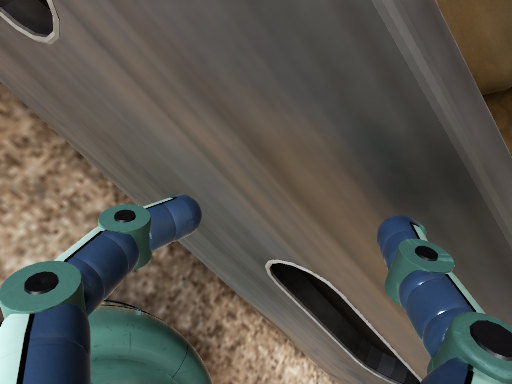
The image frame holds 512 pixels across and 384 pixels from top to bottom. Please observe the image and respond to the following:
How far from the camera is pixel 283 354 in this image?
3.100ft

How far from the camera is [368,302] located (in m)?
0.169

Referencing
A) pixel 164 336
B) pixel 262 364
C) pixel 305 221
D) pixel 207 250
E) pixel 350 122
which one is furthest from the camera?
pixel 262 364

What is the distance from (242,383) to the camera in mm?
862

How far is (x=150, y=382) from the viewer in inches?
18.19

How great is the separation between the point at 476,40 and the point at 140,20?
0.513m

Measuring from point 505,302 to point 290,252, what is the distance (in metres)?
0.086

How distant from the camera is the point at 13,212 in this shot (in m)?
0.624

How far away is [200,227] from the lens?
0.700ft

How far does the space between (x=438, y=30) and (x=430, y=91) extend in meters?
0.013

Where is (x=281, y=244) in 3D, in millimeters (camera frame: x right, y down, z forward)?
(12, 25, 171)

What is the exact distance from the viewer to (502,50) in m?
0.467

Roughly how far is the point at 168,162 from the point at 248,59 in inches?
3.39

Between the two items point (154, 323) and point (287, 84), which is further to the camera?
point (154, 323)

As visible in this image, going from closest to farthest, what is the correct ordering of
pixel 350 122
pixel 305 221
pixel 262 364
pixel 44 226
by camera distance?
1. pixel 350 122
2. pixel 305 221
3. pixel 44 226
4. pixel 262 364

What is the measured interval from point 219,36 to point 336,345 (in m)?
0.224

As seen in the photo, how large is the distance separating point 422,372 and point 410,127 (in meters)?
0.175

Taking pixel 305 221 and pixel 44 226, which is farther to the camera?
pixel 44 226

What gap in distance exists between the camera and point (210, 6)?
8.8 centimetres

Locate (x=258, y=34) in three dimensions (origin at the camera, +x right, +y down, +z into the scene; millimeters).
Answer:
(1, -38, 87)

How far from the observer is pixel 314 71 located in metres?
0.086

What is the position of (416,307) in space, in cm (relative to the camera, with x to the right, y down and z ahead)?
(3.1, 2.2, 6.9)

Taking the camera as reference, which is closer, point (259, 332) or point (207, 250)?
point (207, 250)
